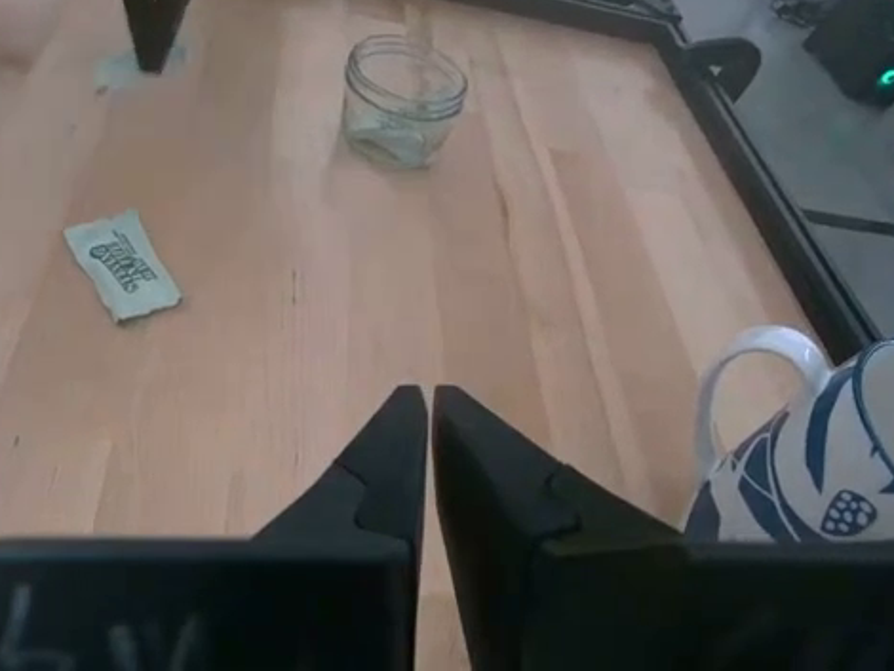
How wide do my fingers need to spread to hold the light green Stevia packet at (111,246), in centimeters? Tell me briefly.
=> Probably around 3.1 centimeters.
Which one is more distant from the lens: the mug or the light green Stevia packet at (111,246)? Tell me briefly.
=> The light green Stevia packet is more distant.
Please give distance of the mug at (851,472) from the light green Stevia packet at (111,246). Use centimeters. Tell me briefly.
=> 30.1 centimeters
